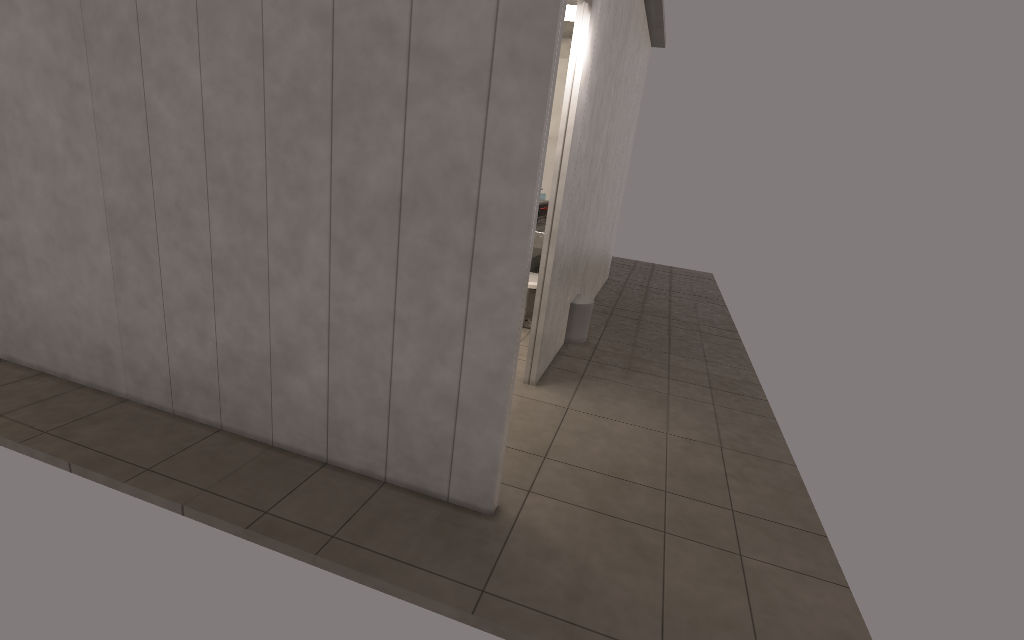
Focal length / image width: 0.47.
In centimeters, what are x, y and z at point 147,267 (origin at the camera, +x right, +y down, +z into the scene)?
(-167.8, -24.2, 229.6)

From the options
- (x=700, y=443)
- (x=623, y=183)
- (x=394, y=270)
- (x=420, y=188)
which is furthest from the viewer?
(x=623, y=183)

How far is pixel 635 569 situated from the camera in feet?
6.193

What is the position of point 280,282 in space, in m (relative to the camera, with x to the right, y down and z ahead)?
(-0.970, -0.157, 2.091)

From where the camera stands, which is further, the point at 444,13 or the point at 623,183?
the point at 623,183

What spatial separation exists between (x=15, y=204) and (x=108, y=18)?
1.130m

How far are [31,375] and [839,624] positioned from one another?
392.2 centimetres

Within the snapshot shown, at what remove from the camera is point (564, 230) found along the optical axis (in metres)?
3.232

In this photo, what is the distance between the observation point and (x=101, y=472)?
203.1 cm

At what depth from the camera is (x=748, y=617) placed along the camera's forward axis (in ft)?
5.708

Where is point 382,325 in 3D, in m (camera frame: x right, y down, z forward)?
(-0.518, 0.022, 1.994)

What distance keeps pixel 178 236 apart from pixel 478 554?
1.858 metres

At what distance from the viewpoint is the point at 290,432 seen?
229.2cm

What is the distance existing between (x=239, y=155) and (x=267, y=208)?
0.230 meters

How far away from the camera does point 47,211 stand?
2.398m

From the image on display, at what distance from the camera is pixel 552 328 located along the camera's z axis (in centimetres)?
355.5

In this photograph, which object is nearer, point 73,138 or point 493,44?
point 493,44

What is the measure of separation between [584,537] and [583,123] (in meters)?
2.375

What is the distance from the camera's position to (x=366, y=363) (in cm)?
206.5

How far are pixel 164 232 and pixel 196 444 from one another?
0.965 m

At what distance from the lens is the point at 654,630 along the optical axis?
1642 mm

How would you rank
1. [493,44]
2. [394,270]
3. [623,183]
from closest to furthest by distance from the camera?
[493,44], [394,270], [623,183]

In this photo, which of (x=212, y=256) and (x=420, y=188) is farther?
(x=212, y=256)
